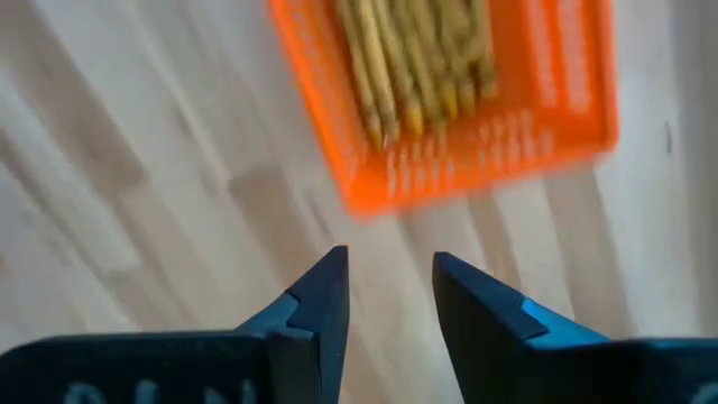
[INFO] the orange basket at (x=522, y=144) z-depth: 16.3 cm
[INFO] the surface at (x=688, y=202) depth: 20.3 cm
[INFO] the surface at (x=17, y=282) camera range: 26.9 cm
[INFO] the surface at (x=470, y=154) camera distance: 17.0 cm
